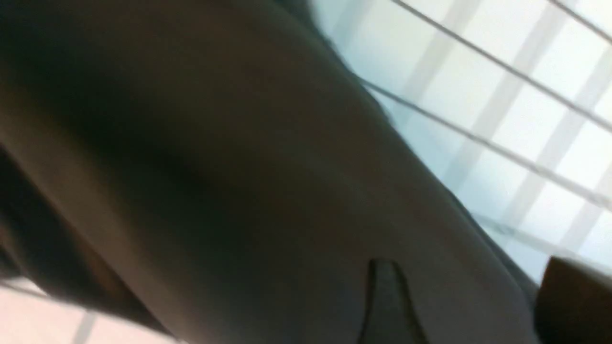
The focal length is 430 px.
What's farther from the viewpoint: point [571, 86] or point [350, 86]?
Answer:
point [571, 86]
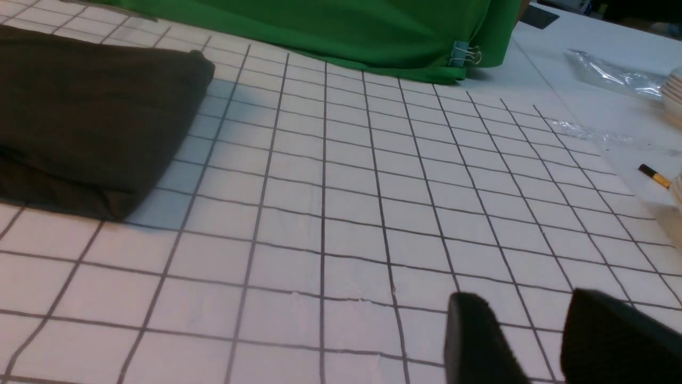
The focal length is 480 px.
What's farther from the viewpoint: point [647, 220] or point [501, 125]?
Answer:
point [501, 125]
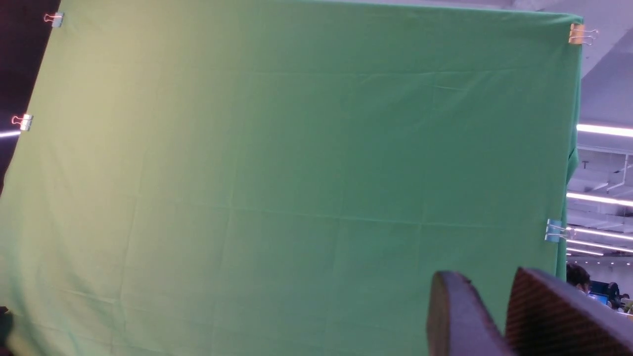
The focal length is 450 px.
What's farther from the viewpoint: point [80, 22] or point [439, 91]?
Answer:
point [80, 22]
